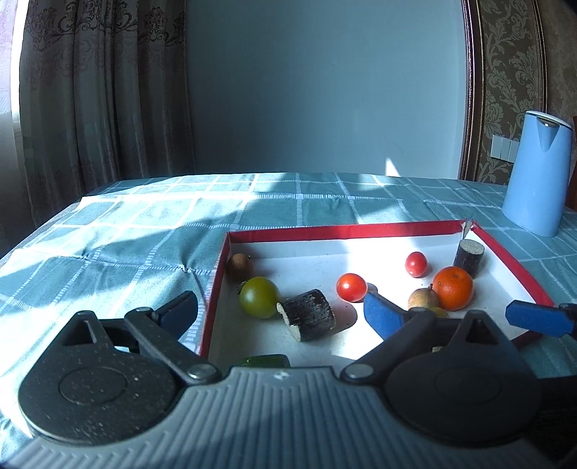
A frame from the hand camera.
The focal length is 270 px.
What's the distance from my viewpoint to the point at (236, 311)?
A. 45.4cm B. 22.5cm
B
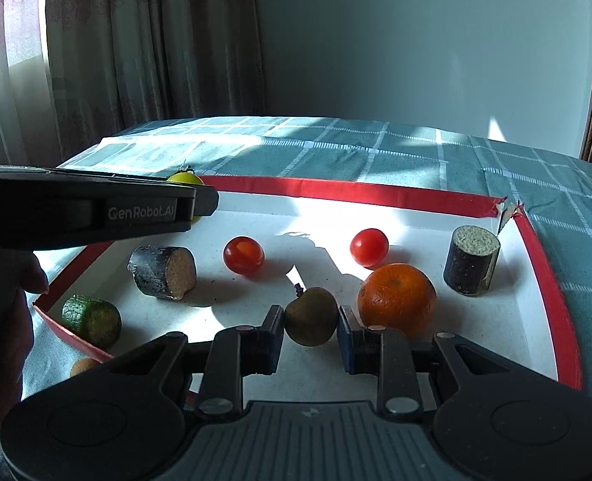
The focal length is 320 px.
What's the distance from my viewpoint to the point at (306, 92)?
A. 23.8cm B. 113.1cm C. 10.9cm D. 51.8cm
B
